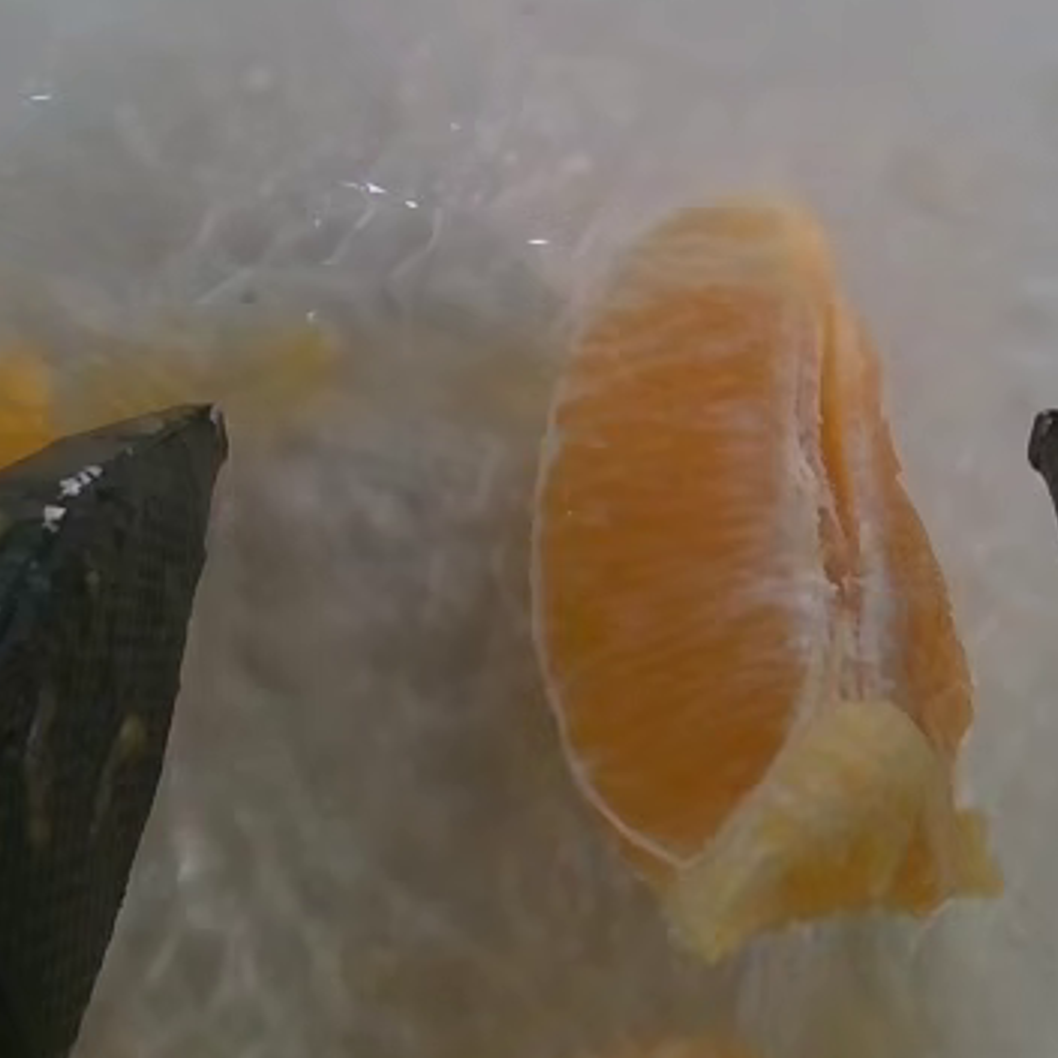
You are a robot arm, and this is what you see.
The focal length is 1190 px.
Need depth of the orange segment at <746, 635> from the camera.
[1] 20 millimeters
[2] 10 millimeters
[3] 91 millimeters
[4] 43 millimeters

3

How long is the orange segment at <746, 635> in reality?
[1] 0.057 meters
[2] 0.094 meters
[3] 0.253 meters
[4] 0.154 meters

1

